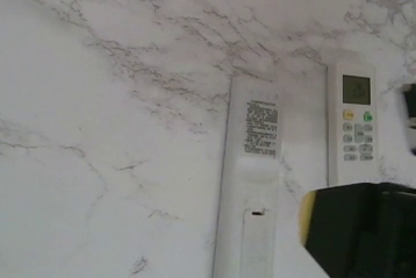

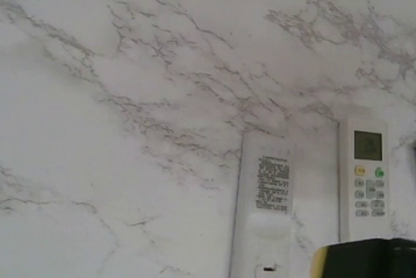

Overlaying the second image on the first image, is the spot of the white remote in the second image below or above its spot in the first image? below
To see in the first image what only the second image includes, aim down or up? up
